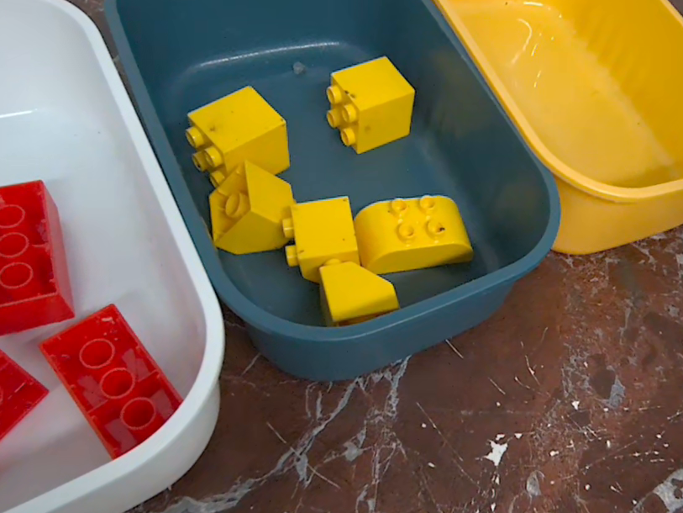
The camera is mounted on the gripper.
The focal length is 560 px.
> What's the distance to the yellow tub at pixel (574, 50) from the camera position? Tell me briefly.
Roughly 0.432 meters from the viewpoint.
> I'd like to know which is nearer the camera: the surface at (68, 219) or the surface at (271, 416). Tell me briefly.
The closer one is the surface at (271, 416).
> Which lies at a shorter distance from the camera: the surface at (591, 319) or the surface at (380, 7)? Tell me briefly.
I'd say the surface at (591, 319).
